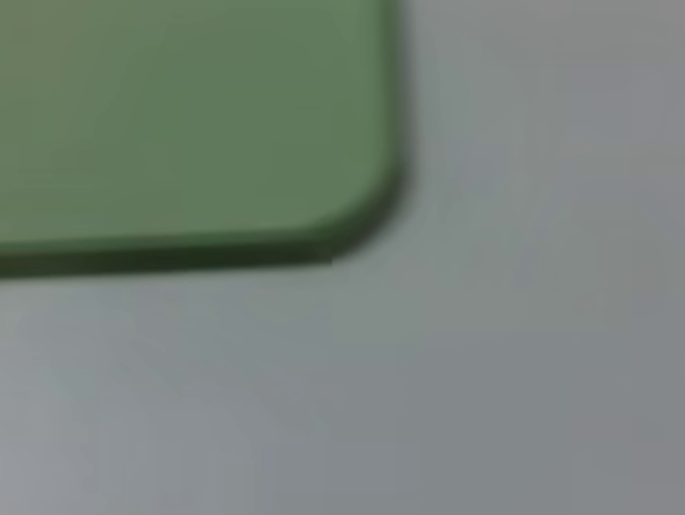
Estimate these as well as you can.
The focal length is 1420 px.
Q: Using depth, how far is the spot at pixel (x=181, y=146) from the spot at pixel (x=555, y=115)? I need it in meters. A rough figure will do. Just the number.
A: 0.11
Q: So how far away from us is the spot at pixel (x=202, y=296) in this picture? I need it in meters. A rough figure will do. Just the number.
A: 0.39
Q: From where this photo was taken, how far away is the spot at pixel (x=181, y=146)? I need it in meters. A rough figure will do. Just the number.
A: 0.41
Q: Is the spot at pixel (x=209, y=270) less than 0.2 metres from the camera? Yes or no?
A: No.
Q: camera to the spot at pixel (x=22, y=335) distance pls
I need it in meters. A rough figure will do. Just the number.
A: 0.39
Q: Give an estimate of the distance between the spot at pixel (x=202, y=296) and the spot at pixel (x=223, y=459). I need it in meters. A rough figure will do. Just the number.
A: 0.05
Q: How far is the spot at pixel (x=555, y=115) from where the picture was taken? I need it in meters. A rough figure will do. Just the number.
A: 0.42
